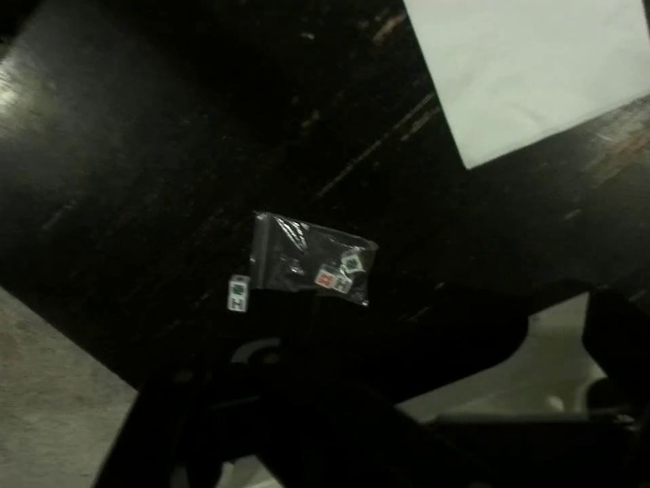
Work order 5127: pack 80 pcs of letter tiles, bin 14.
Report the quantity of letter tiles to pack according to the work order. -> The work order calls for 80 pcs of letter tiles.
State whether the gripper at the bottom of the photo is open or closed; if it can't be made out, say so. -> Can't be made out clearly
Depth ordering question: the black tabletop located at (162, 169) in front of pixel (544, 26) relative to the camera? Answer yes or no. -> No.
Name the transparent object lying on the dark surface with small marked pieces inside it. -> A clear plastic bag
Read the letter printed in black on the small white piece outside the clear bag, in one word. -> H
